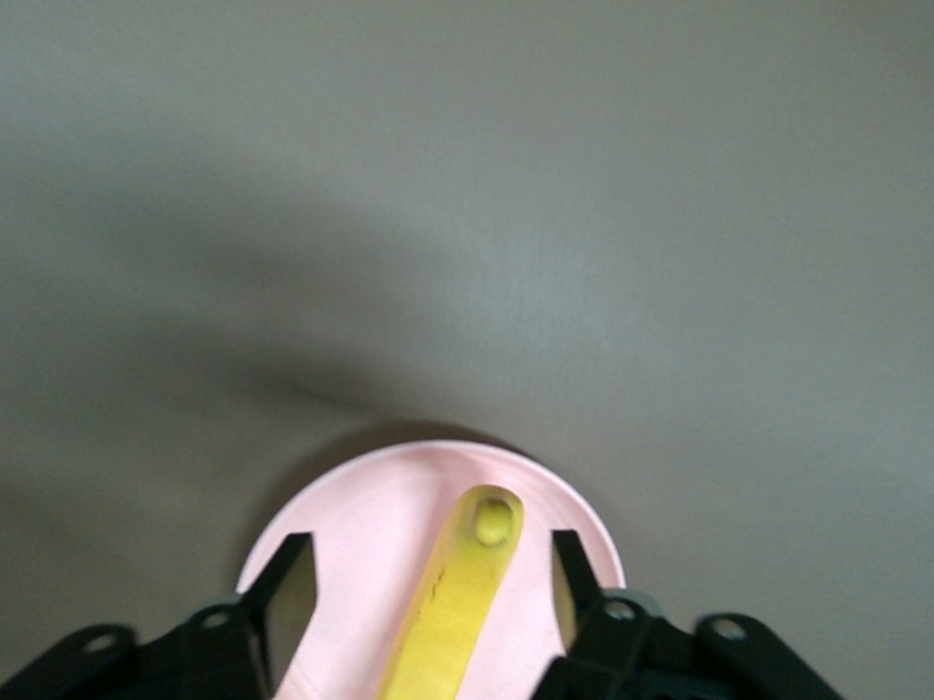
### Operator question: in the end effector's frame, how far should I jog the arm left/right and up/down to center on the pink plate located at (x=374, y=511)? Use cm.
3.6 left, 3.2 down

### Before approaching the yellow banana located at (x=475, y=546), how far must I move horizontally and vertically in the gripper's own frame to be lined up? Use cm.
1.4 right, 3.5 down

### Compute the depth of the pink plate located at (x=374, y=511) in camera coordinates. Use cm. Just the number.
27.9

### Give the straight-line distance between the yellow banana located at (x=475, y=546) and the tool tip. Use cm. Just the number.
8.9

